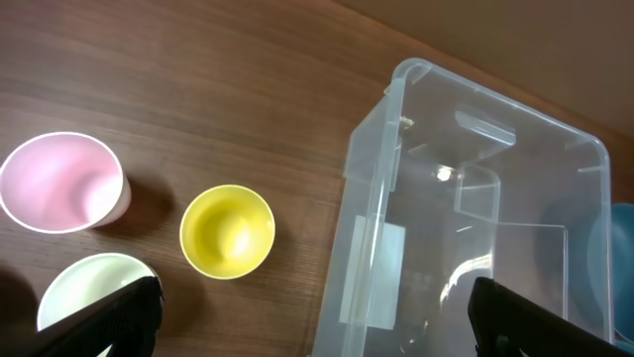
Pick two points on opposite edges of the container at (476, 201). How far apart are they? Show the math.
Actual span ≈ 28.6 cm
Edge pixels: (341, 207), (609, 207)
Apparent span = 609 - 341 = 268 px
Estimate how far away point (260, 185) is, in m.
0.365
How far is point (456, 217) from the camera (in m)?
0.436
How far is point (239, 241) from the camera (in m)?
0.344
